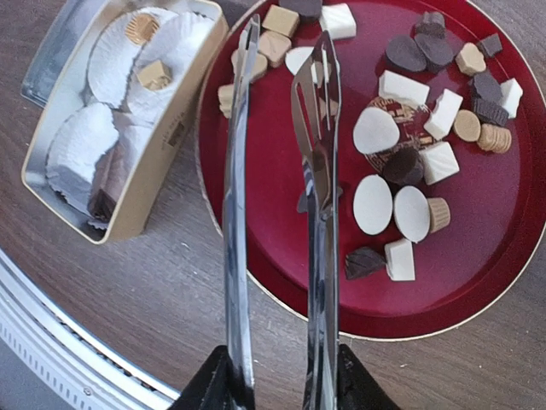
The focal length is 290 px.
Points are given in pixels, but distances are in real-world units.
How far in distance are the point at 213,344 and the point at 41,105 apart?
0.989 ft

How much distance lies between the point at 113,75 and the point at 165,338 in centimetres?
23.9

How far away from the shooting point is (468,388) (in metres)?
0.200

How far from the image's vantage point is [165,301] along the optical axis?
0.220 meters

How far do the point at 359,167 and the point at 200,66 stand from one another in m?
0.136

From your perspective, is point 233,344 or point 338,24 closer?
point 233,344

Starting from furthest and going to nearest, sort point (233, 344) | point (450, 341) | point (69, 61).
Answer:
point (450, 341), point (69, 61), point (233, 344)

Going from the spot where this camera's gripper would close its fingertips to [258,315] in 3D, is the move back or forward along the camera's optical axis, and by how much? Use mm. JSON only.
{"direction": "forward", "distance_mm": 122}

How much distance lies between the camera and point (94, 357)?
225 mm

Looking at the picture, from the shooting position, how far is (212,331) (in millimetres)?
217

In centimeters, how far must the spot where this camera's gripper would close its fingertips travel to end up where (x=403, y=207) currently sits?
13.7

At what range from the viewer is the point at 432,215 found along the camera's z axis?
0.607 feet

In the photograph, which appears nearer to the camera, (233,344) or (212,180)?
(233,344)

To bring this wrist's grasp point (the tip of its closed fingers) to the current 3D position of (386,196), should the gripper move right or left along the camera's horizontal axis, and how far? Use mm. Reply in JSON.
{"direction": "right", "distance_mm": 73}

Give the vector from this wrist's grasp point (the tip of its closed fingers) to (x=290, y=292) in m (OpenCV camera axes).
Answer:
(0.008, 0.009, 0.107)

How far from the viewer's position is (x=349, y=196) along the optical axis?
0.208 metres

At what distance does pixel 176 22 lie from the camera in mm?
194

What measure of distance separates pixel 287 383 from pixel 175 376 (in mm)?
101

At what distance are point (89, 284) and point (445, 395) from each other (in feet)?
1.166

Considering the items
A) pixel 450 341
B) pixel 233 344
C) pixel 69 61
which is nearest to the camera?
pixel 233 344

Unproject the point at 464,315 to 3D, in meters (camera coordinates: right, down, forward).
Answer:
(0.144, 0.087, 0.179)

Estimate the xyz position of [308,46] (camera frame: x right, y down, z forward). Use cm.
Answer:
(2.5, -12.5, 20.9)

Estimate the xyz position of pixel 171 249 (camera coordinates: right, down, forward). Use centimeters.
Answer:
(-8.4, 3.7, 21.9)

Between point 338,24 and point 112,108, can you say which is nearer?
point 338,24

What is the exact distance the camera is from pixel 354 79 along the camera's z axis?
0.681ft

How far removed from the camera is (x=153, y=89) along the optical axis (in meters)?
0.208

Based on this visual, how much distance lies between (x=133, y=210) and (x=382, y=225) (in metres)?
0.175
